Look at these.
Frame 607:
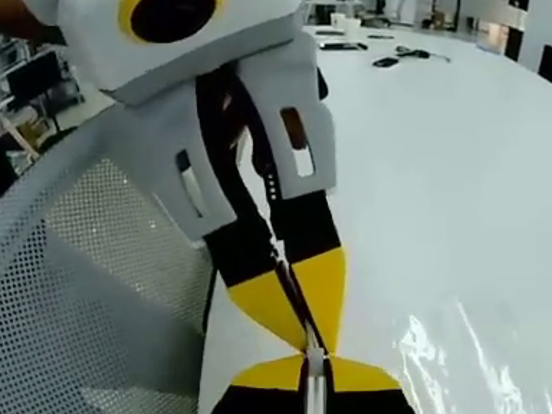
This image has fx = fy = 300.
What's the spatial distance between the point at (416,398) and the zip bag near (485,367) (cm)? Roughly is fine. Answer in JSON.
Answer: {"estimate_cm": 7}
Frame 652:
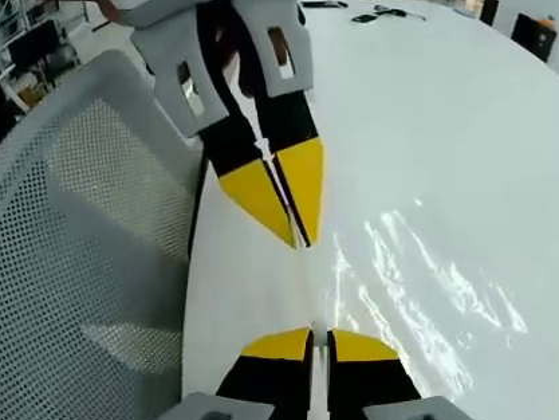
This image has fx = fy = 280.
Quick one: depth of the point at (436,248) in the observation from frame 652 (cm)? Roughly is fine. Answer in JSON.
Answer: {"estimate_cm": 23}
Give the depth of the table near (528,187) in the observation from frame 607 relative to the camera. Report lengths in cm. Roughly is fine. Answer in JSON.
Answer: {"estimate_cm": 33}
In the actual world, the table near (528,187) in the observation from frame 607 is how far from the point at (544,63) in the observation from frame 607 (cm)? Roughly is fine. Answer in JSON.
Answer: {"estimate_cm": 237}
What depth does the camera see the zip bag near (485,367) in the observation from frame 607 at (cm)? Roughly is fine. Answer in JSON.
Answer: {"estimate_cm": 17}
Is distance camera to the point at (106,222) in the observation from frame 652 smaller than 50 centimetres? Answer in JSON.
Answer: {"estimate": true}
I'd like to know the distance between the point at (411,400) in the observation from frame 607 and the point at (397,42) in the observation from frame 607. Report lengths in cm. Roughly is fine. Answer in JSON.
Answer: {"estimate_cm": 126}
